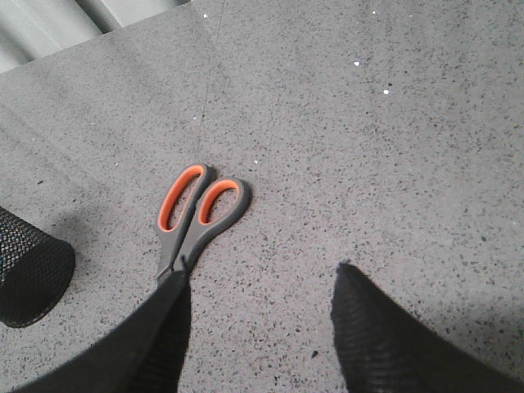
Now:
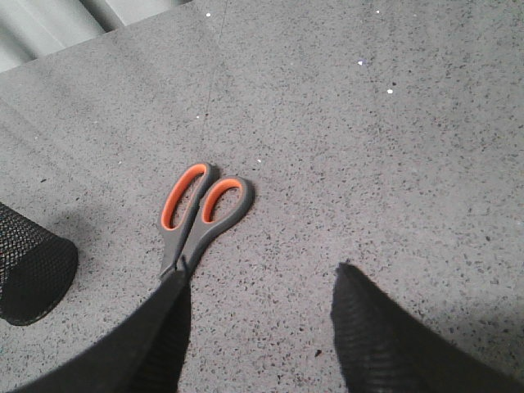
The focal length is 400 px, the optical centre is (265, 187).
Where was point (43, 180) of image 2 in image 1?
[40, 182]
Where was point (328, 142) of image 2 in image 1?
[325, 143]
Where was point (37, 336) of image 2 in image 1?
[34, 339]
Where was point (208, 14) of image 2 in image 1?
[205, 15]
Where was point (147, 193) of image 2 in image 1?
[144, 195]
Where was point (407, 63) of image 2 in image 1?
[403, 63]
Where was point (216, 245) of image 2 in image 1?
[213, 246]
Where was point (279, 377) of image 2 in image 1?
[276, 378]
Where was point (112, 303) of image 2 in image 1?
[109, 305]
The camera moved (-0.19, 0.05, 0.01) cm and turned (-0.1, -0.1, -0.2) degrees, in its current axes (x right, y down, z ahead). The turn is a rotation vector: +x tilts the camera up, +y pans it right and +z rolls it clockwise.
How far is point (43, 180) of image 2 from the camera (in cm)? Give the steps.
Same point in image 1: (40, 182)
Lens distortion: small
With the camera's turn undone = (40, 182) rotated by (0.1, 0.1, 0.2) degrees = (41, 181)
Shift in x = 41 - 43 = -2 px, too small to triangulate
Depth by eye ~ 45.0 cm
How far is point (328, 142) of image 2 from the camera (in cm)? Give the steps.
Same point in image 1: (325, 143)
Lens distortion: small
With the camera's turn undone = (325, 143) rotated by (0.1, 0.1, 0.2) degrees = (326, 142)
Shift in x = 326 - 328 = -2 px, too small to triangulate
Depth by eye ~ 32.1 cm
